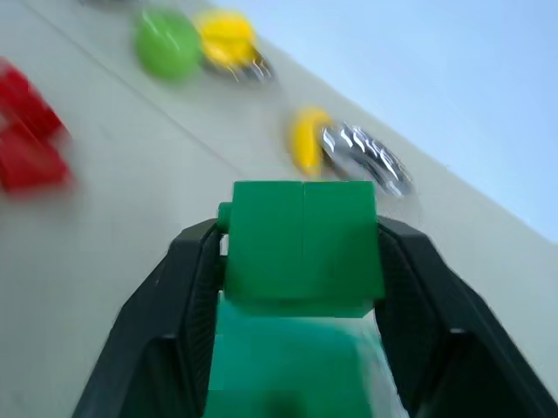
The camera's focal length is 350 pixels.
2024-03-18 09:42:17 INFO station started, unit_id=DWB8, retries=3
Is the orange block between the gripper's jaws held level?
The block is green, not orange.

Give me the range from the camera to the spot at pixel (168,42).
404 millimetres

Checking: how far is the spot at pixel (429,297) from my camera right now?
62 millimetres

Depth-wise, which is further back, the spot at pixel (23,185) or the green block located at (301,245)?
the spot at pixel (23,185)

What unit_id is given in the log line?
DWB8

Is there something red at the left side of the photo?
Yes, there is something red at the left edge.

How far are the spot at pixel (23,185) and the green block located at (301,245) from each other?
245 millimetres

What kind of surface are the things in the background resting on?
They are on a pale, flat surface.

